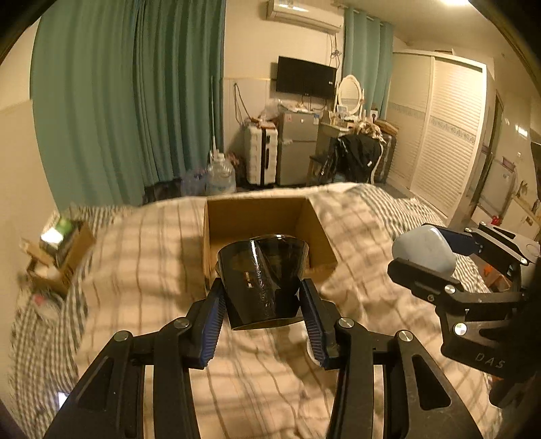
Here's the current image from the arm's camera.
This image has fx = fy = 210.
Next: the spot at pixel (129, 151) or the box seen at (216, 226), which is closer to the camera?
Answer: Pretty sure it's the box seen at (216, 226).
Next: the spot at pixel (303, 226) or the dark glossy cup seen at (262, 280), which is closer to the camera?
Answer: Pretty sure it's the dark glossy cup seen at (262, 280).
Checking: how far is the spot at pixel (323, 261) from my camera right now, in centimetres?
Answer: Its depth is about 36.6 cm.
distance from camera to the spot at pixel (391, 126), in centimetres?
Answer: 200.4 cm from the camera.
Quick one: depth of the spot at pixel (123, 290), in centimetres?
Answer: About 28.2 cm from the camera.
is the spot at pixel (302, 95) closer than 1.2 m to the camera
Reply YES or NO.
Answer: NO
